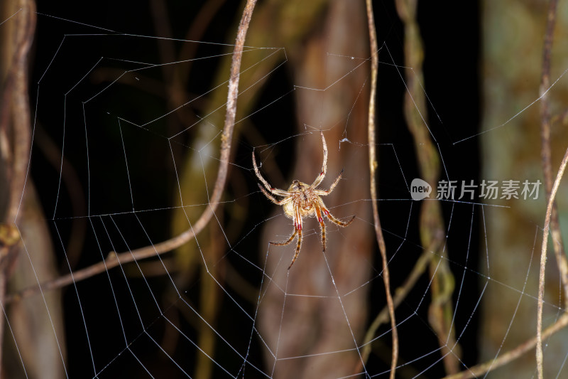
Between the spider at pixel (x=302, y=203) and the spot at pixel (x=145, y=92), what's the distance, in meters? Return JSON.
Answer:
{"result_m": 0.070}
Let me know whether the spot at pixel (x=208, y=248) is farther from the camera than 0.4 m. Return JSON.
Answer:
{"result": false}
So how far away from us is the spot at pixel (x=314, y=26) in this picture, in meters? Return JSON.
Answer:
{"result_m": 0.235}
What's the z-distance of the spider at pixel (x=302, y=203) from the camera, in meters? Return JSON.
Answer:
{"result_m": 0.261}
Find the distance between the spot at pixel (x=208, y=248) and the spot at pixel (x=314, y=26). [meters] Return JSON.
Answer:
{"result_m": 0.083}
